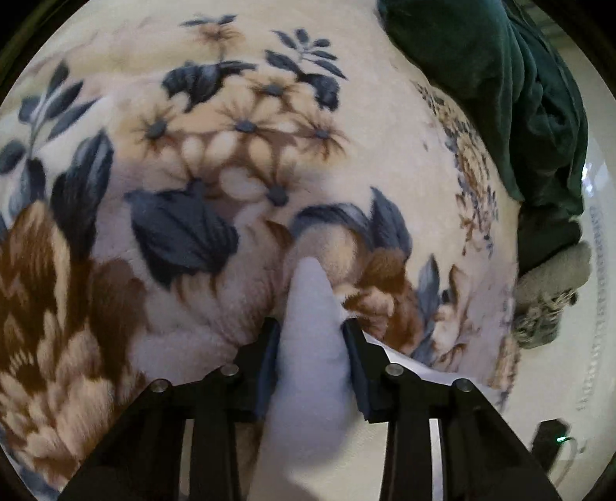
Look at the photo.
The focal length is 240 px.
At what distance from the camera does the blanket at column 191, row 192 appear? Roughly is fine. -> Approximately 9 centimeters
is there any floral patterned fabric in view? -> Yes, there is.
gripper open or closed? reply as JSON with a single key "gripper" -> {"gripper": "open"}
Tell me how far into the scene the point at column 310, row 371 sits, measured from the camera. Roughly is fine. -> Approximately 9 centimeters
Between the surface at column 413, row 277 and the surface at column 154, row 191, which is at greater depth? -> The surface at column 413, row 277
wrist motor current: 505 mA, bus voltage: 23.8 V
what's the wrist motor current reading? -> 505 mA
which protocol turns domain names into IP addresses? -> DNS
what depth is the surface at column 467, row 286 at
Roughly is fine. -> Approximately 20 centimeters
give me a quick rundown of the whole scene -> A wrist camera looks down at a plush cream cover printed with brown flowers and dark blue leaves. White cloth sits between two black gripper fingers, and a dark green fabric item lies at the upper right. Past the edge of the cover is a pale floor with what looks like a shoe on it.
